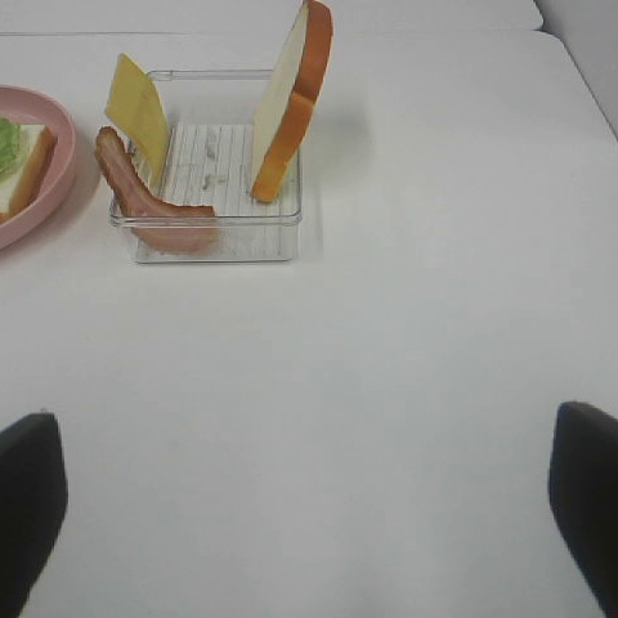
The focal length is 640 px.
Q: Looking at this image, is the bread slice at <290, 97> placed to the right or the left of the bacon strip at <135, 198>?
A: right
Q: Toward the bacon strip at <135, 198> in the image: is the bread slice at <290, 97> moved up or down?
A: down
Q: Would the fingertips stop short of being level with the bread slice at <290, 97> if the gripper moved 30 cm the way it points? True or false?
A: true
